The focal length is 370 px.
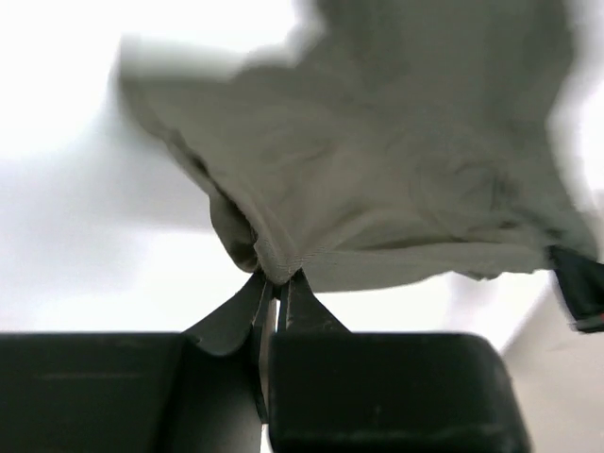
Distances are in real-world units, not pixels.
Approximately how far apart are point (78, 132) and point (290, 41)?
188 mm

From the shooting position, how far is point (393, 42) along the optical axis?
325 millimetres

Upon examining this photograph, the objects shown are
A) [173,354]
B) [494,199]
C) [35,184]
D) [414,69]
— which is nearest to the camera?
[173,354]

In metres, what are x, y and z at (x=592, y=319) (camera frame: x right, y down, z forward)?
(0.310, 0.093, 0.382)

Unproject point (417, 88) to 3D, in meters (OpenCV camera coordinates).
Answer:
(0.118, -0.137, 0.355)

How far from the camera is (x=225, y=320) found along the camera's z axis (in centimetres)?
8.8

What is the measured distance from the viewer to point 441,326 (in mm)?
645

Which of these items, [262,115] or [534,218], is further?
[534,218]

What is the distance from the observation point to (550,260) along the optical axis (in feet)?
1.371

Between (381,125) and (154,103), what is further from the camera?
(381,125)

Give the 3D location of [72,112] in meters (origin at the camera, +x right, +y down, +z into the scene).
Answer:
(-0.170, -0.090, 0.280)

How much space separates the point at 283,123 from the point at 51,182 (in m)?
0.192

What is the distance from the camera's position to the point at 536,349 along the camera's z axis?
75.7 centimetres

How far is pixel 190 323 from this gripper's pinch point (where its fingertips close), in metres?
0.287

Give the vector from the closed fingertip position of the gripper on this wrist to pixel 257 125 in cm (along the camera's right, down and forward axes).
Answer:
(-2.5, -10.2, 15.0)

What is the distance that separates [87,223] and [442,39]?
0.362 metres

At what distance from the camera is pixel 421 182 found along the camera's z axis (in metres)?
0.362

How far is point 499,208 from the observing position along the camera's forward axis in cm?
41.6

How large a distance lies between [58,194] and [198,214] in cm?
11.6

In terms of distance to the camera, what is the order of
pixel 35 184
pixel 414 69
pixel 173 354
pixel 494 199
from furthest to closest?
1. pixel 494 199
2. pixel 414 69
3. pixel 35 184
4. pixel 173 354

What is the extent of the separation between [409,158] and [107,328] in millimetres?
338

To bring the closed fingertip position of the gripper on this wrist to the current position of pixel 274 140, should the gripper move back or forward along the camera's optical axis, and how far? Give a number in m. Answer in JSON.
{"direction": "forward", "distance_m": 0.148}

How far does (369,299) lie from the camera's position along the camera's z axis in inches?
20.60

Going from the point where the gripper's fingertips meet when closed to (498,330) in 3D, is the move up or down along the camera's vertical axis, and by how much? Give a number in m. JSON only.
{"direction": "down", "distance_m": 0.190}

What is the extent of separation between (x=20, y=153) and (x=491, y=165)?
44.7cm

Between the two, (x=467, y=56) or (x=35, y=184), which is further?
(x=467, y=56)

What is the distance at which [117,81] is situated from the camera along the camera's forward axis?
0.934 feet
